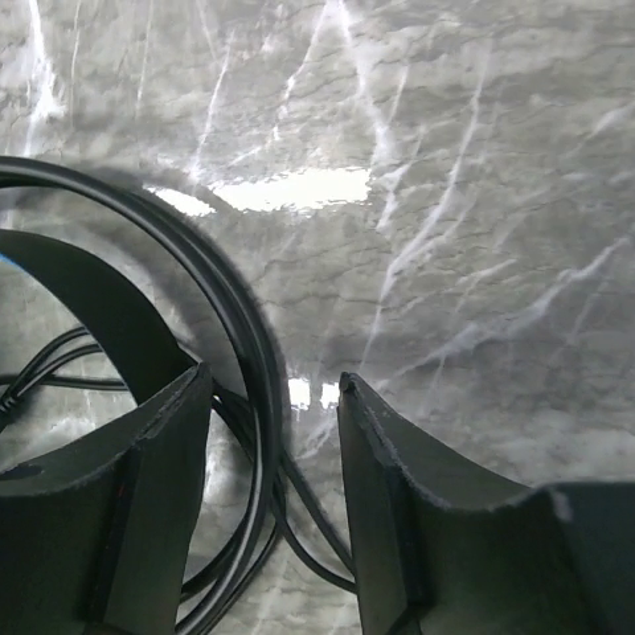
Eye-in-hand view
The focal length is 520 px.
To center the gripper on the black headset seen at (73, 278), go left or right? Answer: Left.
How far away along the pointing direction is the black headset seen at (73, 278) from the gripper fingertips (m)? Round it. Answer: Around 0.03 meters.
